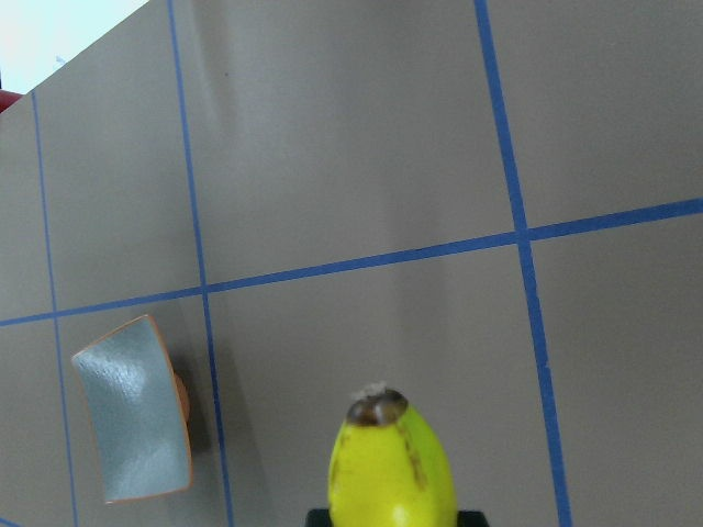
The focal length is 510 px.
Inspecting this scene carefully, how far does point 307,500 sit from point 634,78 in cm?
49.2

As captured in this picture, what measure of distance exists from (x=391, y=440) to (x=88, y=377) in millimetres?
662

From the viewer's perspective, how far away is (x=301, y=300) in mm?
537

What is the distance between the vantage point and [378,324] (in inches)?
18.99

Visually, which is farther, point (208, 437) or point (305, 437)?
point (208, 437)

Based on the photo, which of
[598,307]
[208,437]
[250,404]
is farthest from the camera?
[208,437]

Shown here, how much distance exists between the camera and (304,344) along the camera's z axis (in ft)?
1.76

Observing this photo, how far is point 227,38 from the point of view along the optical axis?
592 mm

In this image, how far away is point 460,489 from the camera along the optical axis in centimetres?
43.8

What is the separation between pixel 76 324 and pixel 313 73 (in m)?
0.58

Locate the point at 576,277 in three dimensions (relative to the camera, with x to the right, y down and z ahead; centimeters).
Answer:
(16.9, 1.2, 38.1)

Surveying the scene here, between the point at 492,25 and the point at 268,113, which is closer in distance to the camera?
the point at 492,25

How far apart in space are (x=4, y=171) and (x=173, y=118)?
20.10 inches

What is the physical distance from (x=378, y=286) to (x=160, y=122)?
39.3 cm

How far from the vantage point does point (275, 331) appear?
560 millimetres

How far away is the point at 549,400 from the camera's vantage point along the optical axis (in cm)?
39.4

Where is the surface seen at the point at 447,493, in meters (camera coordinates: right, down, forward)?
(0.027, 0.064, 0.140)

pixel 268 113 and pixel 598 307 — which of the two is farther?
pixel 268 113

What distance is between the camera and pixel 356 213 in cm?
49.4

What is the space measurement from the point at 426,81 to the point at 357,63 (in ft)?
0.26

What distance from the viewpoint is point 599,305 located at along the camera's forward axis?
0.37 meters

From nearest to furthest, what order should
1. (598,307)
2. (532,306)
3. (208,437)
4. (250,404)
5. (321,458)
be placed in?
(598,307)
(532,306)
(321,458)
(250,404)
(208,437)

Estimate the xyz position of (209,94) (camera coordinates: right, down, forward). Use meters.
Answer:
(-0.173, -0.202, 0.613)
